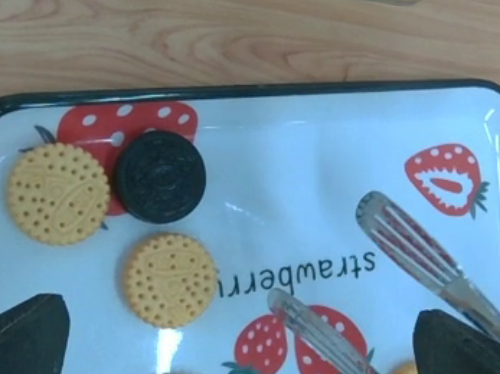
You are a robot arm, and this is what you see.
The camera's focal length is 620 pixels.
How far does the golden cookie at 56,177 sit from the strawberry tray at 303,146?
Answer: distance from the strawberry tray at 303,146 to the golden cookie at 56,177 is roughly 0.139 meters
What does the golden cookie at 56,177 measure across?
Answer: Edge to edge, the golden cookie at 56,177 spans 0.046 meters.
Identify the one closer to the camera: the golden cookie at 56,177 or the strawberry tray.
Answer: Comparing the golden cookie at 56,177 and the strawberry tray, the smaller distance from the camera belongs to the golden cookie.
